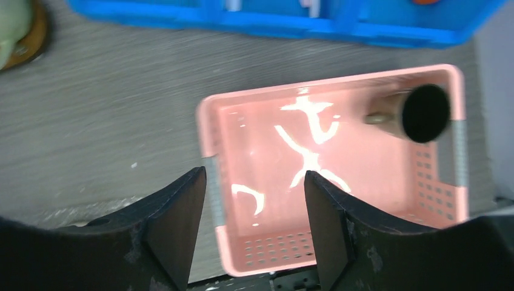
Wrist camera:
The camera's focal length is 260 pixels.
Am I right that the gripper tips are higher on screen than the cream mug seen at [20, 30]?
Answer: No.
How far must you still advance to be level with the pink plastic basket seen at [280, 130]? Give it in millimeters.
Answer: About 169 millimeters.
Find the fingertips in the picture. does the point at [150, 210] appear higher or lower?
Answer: In the picture, the point at [150, 210] appears lower than the fingertips.
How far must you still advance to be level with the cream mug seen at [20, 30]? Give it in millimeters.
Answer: About 208 millimeters.
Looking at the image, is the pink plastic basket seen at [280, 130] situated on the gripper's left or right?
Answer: right
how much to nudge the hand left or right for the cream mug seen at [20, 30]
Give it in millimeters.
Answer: 269 millimeters to the left, roughly.
